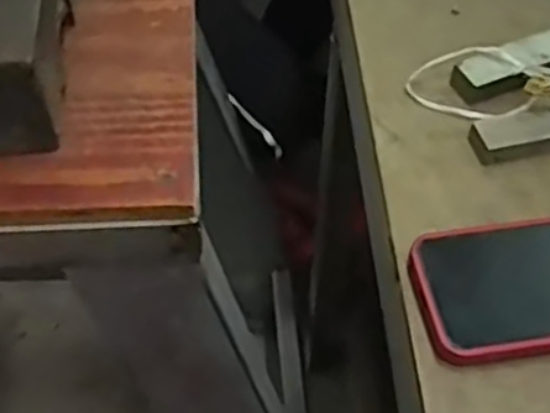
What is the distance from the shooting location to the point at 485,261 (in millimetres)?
422

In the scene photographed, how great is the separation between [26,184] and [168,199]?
94 millimetres

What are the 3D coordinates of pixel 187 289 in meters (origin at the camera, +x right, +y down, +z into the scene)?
(-0.066, 0.063, 0.576)

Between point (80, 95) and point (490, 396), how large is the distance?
357 mm

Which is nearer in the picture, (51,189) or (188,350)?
(51,189)

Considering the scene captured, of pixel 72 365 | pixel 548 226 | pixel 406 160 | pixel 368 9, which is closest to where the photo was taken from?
pixel 548 226

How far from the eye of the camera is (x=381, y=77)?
0.530 m

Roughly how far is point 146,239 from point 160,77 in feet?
0.417

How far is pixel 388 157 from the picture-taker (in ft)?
1.616

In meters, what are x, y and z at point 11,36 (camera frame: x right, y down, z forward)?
(-0.163, -0.105, 0.490)

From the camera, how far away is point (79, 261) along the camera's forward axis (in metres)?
0.562

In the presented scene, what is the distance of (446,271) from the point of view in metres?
0.415

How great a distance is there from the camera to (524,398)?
15.21 inches

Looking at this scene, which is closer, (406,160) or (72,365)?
(406,160)

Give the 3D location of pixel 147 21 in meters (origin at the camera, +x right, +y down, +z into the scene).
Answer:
(-0.102, -0.147, 0.631)

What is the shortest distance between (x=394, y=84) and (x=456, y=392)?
0.738 feet

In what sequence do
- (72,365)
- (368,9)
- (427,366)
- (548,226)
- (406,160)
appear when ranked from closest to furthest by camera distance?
(427,366) < (548,226) < (406,160) < (368,9) < (72,365)

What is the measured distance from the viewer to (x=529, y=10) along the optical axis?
0.589m

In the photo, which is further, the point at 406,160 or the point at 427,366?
the point at 406,160

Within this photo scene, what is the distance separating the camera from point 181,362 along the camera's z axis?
0.633 m

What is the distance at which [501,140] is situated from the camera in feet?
1.570

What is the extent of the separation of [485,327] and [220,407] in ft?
1.177

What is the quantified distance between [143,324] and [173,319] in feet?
0.082
